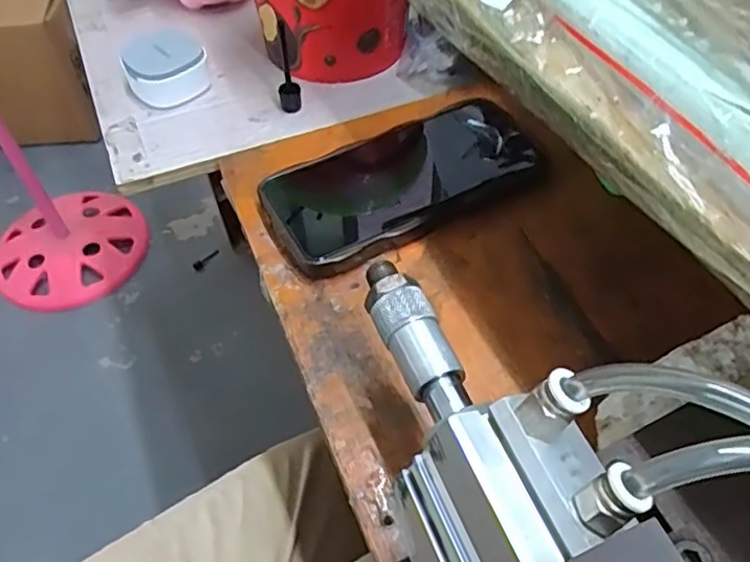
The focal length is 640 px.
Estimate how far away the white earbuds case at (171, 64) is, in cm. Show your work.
Opposite edges: (121, 66), (208, 66)
Real span ≈ 6.2 cm
Apparent span = 208 - 121 = 87 px
Depth = focal length * real span / apparent span = 640 * 6.2 / 87 = 45.6 cm
